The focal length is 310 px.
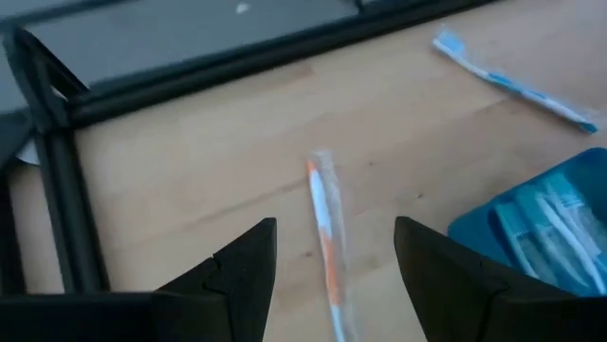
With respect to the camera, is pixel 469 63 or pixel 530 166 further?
pixel 469 63

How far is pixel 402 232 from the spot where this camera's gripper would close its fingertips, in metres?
0.024

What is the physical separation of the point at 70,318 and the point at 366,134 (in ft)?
0.884

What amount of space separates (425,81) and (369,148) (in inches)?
3.88

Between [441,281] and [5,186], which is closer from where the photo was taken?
[441,281]

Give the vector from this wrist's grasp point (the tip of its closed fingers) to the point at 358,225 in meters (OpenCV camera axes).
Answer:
(0.034, 0.024, 0.150)

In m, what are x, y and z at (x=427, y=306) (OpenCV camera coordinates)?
(0.033, 0.036, 0.083)

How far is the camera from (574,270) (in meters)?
0.213

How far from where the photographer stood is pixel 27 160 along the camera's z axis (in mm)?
233

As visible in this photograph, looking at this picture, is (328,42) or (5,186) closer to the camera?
(5,186)

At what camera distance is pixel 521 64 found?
32.8 cm

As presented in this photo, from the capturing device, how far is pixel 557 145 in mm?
301

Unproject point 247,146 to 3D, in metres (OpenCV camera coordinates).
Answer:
(-0.052, -0.024, 0.272)

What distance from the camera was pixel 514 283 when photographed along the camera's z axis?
6.1cm

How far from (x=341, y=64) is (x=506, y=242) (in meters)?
0.219

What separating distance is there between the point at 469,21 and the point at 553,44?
0.099 meters

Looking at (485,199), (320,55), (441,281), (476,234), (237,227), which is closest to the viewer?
(441,281)

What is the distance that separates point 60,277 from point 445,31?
1.362ft

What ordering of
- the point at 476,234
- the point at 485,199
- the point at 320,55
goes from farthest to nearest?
the point at 320,55 → the point at 485,199 → the point at 476,234

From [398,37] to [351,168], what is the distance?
6.25 inches

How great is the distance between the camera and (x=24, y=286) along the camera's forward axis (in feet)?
0.694

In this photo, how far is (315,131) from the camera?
0.927ft

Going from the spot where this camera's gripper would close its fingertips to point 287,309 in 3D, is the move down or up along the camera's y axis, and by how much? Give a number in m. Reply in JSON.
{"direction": "down", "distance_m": 0.084}

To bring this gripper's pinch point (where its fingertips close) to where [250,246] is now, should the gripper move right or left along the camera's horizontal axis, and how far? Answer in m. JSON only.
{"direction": "left", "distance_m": 0.025}

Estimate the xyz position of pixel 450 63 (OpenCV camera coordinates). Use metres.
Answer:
(0.152, -0.116, 0.320)

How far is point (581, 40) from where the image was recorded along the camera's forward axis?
34.6cm

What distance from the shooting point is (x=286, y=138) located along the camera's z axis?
0.278m
